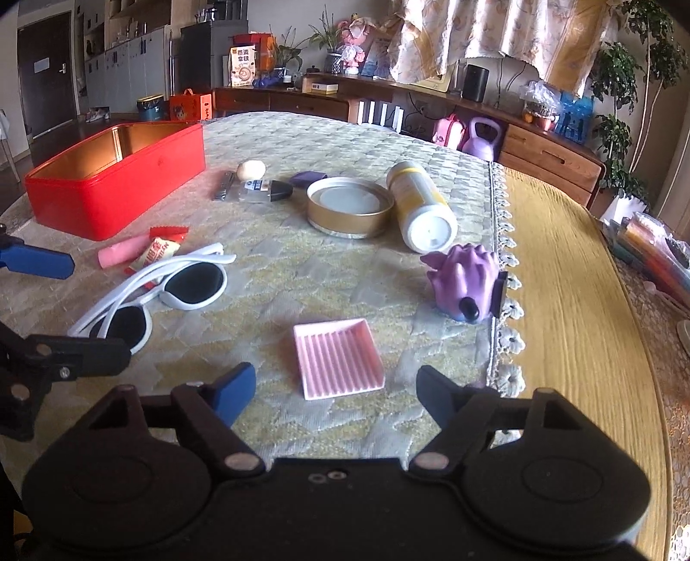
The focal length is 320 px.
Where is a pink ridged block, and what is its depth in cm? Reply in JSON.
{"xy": [339, 357], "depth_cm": 17.2}
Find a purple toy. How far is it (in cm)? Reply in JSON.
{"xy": [468, 281], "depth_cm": 17.8}
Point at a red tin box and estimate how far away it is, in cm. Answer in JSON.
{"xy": [104, 182], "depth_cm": 21.3}
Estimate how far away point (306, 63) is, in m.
1.81
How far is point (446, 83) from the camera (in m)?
1.42
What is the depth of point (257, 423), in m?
0.14
